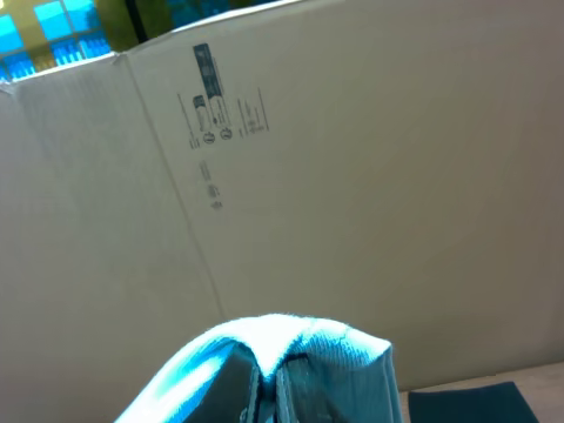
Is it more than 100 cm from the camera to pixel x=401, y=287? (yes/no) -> no
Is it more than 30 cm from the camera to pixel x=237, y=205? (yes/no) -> yes
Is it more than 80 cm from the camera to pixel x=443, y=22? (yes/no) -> no
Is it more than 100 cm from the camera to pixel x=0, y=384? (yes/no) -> no
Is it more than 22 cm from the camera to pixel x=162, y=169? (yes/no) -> yes
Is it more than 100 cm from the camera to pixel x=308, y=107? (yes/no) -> no
